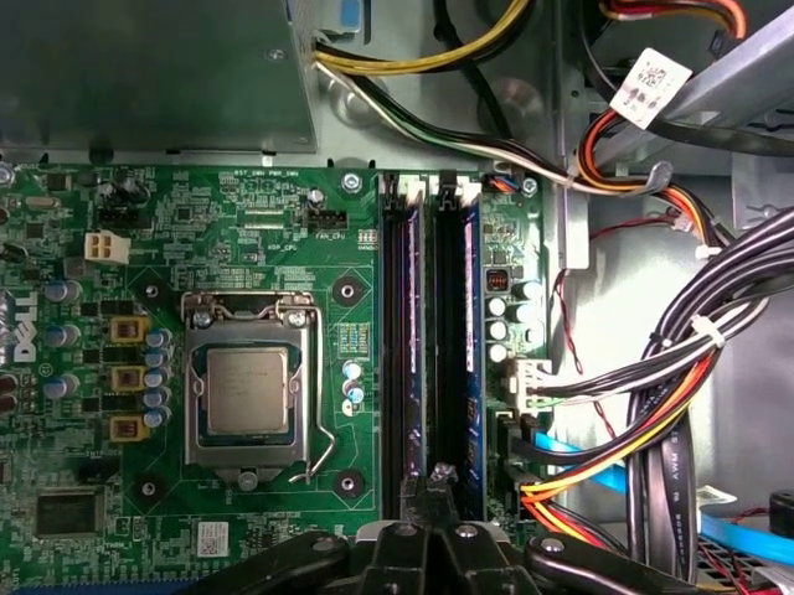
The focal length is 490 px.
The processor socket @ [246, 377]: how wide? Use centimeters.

I'd put it at 3.0 centimeters.

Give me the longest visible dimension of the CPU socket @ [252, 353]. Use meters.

Somewhere around 0.074 meters.

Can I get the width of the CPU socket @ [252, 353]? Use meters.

Somewhere near 0.050 meters.

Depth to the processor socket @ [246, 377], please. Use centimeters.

Close to 18.6 centimeters.

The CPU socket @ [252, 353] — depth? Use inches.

About 7.3 inches from the camera.

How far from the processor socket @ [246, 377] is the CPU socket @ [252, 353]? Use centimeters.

That's roughly 0.9 centimeters.

